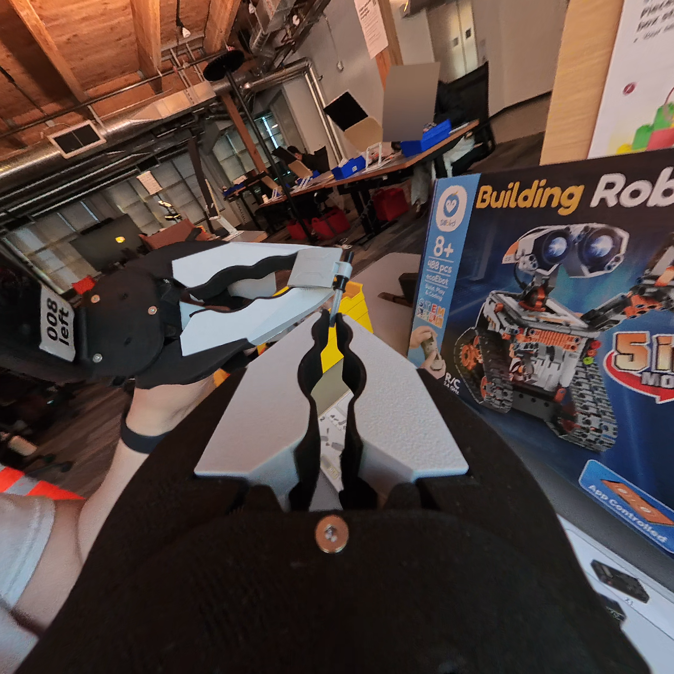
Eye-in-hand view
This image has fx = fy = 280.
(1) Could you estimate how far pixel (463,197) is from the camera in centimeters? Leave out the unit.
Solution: 28.1
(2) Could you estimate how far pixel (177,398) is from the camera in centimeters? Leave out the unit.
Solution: 22.5
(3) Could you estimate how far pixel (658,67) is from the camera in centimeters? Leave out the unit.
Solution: 19.8
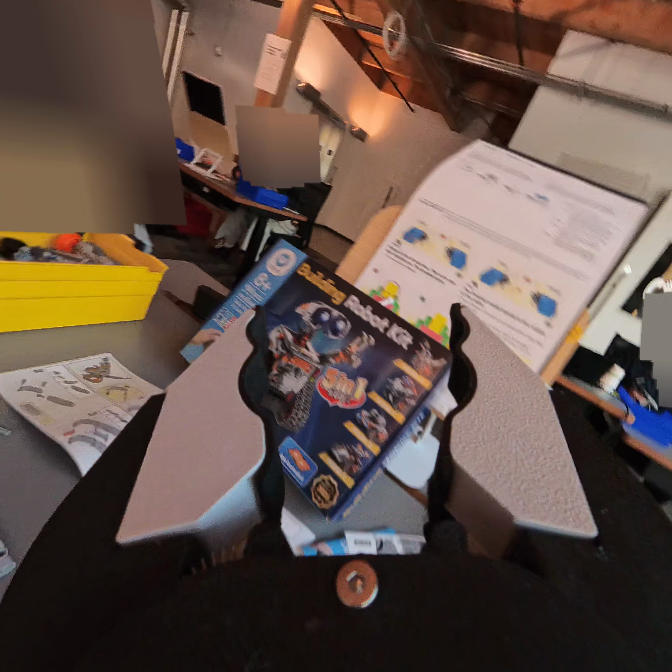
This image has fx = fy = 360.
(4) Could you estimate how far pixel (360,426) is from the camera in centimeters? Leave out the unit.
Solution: 39.0
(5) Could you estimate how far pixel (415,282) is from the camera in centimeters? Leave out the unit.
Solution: 51.3
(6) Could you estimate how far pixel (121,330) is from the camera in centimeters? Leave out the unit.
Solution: 56.6
